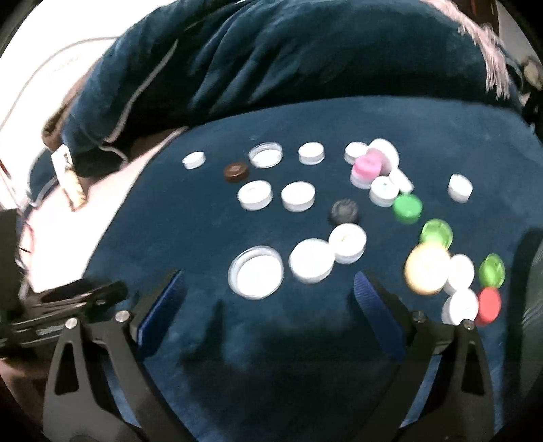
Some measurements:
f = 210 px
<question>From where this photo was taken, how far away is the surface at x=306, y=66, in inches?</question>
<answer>12.0 in</answer>
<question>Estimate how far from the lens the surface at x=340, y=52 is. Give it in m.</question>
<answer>0.277 m</answer>
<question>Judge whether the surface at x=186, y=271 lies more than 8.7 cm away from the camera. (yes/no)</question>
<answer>yes</answer>
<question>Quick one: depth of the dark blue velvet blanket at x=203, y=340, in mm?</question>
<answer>139 mm</answer>
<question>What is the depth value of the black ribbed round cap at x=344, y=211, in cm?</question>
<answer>17.5 cm</answer>
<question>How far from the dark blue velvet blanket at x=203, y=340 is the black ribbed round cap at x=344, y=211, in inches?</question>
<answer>6.3 in</answer>
